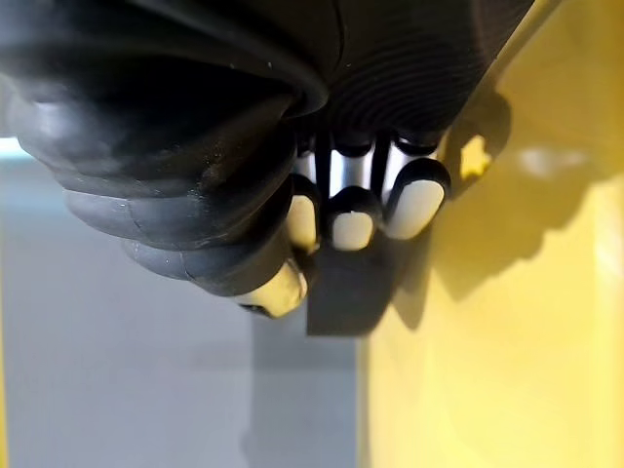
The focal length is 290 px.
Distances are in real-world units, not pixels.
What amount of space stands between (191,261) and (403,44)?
0.237 feet

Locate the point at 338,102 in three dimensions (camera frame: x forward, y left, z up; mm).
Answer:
(87, -10, 42)

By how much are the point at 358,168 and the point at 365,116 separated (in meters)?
0.025

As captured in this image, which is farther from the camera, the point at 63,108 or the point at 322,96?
the point at 322,96

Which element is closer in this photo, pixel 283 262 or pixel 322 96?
pixel 322 96

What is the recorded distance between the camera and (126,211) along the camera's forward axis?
6.1 cm

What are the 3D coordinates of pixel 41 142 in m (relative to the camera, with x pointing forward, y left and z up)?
(0.048, 0.043, 0.017)

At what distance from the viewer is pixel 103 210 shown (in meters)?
0.061

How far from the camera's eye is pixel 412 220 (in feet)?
0.396

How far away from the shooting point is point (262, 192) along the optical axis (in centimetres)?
6.8

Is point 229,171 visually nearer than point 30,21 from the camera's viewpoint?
No

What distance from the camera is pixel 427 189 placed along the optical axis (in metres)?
0.111

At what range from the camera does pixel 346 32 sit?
0.208 ft

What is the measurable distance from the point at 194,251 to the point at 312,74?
0.158ft

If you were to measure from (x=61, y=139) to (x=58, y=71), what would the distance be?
11 millimetres

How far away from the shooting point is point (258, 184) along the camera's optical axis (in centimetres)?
6.6

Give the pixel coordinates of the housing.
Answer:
[351, 288]

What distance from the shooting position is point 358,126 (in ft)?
0.324
